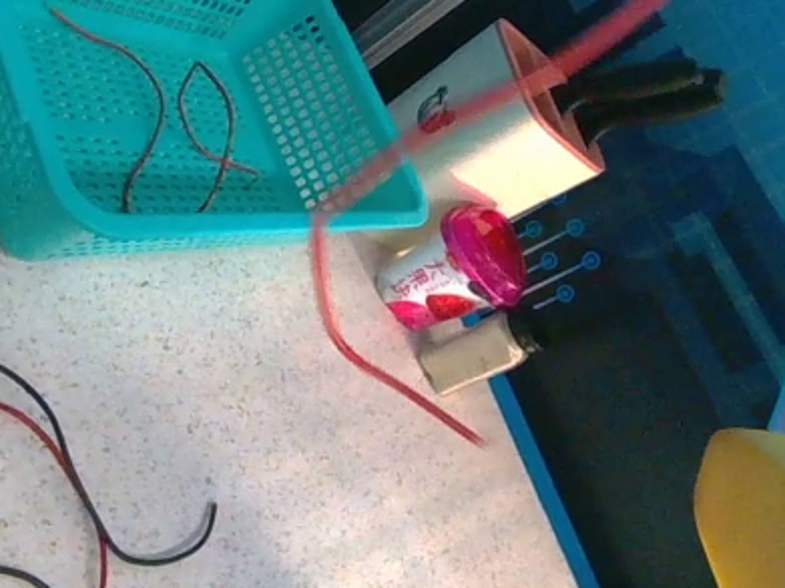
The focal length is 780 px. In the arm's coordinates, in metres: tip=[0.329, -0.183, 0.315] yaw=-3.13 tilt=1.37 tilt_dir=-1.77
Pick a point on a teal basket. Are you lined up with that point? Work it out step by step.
Teal basket: pixel (19, 225)
Where the gripper would land if lowered straight down: below the picture
Error right in the picture ≈ 0.044 m
Error up in the picture ≈ 0.243 m
Picture right, in the arm's axes = (cos(yaw), sin(yaw)) = (cos(-3.13), sin(-3.13)) = (-1.000, -0.012)
Picture up, in the arm's axes = (-sin(yaw), cos(yaw)) = (0.012, -1.000)
Move = error right × picture right + error up × picture up = 0.044 × (-1.000, -0.012) + 0.243 × (0.012, -1.000) = (-0.041, -0.244) m
New position = tip + move = (0.329, -0.183) + (-0.041, -0.244) = (0.288, -0.427) m
Distance to move = √((-0.041)² + (-0.244)²) = 0.247 m
Lined up (within 0.02 m)? 0.247 ≥ 0.02, so no
